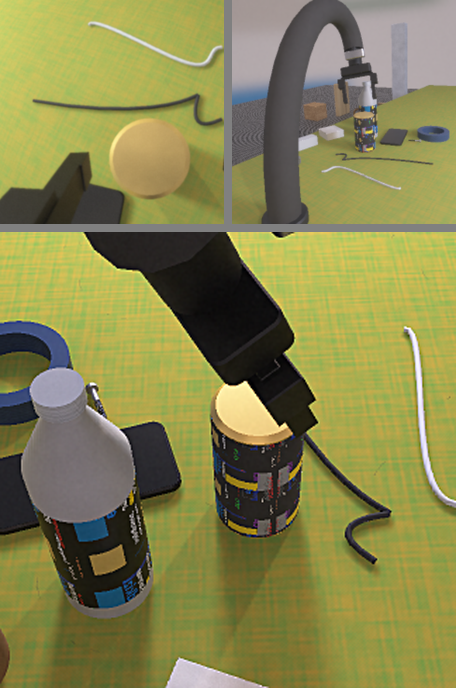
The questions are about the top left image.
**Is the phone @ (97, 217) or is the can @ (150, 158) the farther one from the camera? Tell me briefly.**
As for the phone @ (97, 217) and the can @ (150, 158), the farther away is the phone.

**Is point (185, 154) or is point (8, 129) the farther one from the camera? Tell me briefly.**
As for point (185, 154) and point (8, 129), the farther away is point (8, 129).

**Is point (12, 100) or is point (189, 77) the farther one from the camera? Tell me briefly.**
As for point (12, 100) and point (189, 77), the farther away is point (12, 100).

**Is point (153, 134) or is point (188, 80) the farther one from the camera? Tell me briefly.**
As for point (153, 134) and point (188, 80), the farther away is point (188, 80).

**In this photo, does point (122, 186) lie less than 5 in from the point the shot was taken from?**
no

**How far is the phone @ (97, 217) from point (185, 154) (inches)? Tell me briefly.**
Point (185, 154) lies at a distance from the phone @ (97, 217) of about 7.1 in.

